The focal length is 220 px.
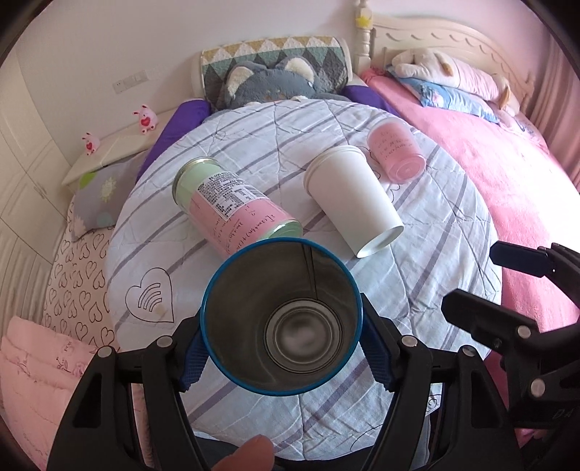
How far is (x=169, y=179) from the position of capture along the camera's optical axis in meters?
0.297

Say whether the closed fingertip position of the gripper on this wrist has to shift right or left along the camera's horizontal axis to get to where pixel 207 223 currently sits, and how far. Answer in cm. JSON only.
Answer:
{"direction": "left", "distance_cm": 6.5}

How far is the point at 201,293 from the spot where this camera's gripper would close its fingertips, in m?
0.105

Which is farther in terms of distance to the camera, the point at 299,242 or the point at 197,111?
the point at 197,111

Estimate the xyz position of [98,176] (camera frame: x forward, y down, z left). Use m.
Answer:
(0.821, -0.323, 0.967)

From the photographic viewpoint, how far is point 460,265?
18.7 centimetres

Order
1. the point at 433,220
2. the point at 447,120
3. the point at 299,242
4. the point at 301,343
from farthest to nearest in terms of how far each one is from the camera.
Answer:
the point at 447,120
the point at 433,220
the point at 301,343
the point at 299,242

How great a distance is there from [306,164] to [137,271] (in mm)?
252

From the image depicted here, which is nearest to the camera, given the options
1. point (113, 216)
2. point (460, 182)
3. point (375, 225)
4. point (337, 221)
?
point (375, 225)

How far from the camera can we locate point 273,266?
0.112 m

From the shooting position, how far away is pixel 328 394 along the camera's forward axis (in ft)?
0.473

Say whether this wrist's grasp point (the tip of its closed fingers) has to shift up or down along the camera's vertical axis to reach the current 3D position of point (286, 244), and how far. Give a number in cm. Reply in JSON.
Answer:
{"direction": "up", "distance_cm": 3.2}

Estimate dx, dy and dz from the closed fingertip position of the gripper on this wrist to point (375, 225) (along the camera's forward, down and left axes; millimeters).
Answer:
(42, -46, -74)

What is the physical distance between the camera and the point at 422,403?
0.043 meters

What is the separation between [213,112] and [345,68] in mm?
652

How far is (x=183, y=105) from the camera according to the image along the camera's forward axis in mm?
811

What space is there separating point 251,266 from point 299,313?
0.046 m

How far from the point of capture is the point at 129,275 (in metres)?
0.212

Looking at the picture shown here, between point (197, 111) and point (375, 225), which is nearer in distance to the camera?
point (375, 225)

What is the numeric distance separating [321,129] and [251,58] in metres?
0.775

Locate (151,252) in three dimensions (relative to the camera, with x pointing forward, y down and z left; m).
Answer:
(0.227, 0.016, 0.155)

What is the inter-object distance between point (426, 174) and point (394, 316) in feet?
0.703

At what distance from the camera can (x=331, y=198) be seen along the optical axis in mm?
198

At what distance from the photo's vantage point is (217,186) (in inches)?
7.24

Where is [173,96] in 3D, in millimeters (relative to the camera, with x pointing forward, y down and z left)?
(989, -829, 647)

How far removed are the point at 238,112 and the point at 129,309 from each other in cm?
39.5

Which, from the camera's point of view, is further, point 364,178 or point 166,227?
point 166,227
